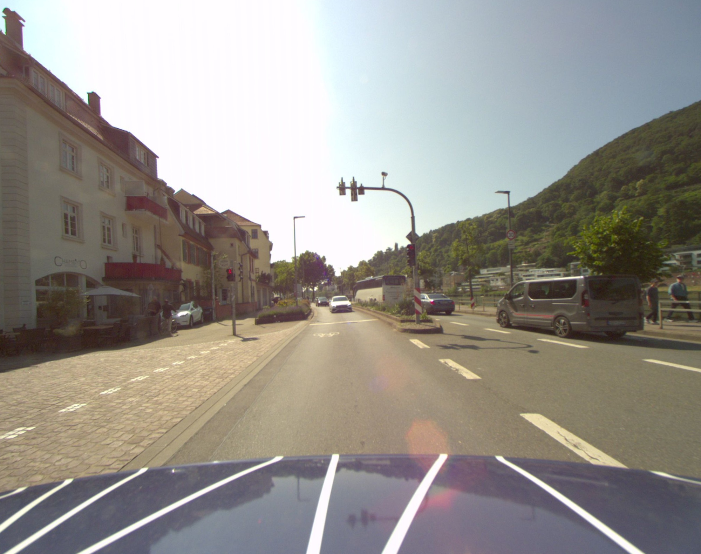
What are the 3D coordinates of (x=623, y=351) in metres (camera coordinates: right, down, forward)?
(7.03, 1.95, 8.52)

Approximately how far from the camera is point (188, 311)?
18786 mm

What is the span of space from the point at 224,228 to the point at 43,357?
2481 cm

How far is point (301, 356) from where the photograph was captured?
8.68m

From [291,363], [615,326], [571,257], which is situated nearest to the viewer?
[291,363]

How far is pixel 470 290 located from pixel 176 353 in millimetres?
23132

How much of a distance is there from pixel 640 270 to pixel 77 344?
22.3m

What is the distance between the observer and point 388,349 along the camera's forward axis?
8.97 m

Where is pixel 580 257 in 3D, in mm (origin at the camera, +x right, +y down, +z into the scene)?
(10571, -851, 15386)

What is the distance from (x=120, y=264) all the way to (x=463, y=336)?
65.6 feet

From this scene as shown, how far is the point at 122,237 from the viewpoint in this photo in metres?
19.6

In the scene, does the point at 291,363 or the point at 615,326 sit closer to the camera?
the point at 291,363

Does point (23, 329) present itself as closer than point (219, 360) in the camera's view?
No

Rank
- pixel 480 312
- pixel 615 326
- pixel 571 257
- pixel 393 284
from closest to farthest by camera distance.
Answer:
pixel 615 326 < pixel 571 257 < pixel 480 312 < pixel 393 284

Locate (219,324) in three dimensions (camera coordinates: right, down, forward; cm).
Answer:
(-911, 330, 2140)

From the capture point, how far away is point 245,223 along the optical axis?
56376 mm

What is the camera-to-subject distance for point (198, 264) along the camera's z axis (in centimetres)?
2859

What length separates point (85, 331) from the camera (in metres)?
11.5

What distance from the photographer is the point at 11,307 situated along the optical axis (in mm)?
12150

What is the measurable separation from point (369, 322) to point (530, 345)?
8.74m

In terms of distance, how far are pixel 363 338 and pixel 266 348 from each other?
132 inches

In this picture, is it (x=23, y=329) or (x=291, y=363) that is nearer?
(x=291, y=363)

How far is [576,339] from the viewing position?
9.72 m
